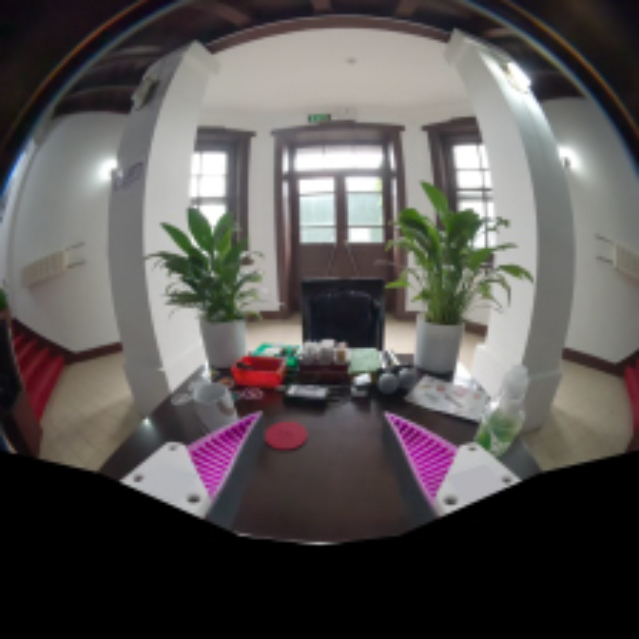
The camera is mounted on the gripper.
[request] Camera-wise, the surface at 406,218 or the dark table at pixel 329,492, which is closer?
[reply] The dark table at pixel 329,492 is closer to the camera.
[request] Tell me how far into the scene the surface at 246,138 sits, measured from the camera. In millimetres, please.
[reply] Somewhere near 2825 millimetres.
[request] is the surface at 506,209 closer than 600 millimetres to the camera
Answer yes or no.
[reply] no
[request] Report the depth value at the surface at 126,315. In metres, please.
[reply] Roughly 1.206 metres.
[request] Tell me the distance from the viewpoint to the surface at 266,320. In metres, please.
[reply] 3.756 metres from the camera.
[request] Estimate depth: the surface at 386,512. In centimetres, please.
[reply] I'd say 28.3 centimetres.
